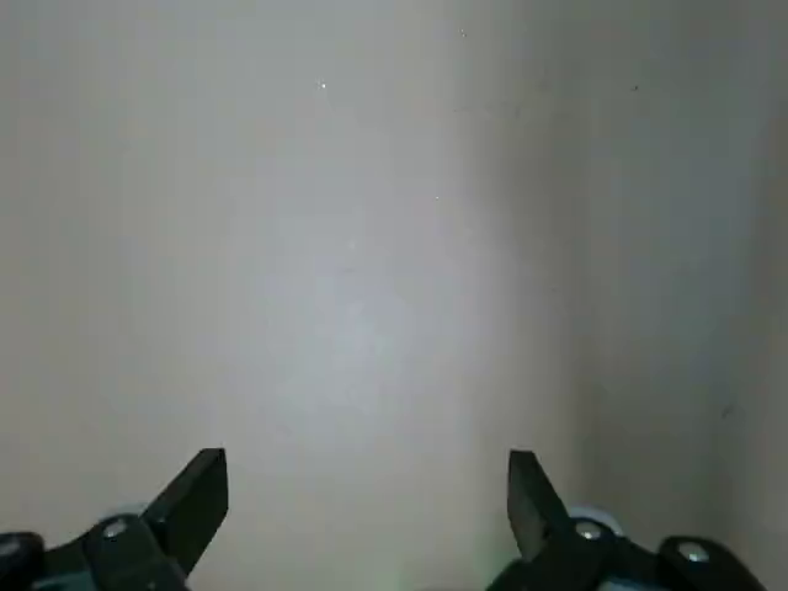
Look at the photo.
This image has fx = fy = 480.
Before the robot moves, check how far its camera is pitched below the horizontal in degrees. 77
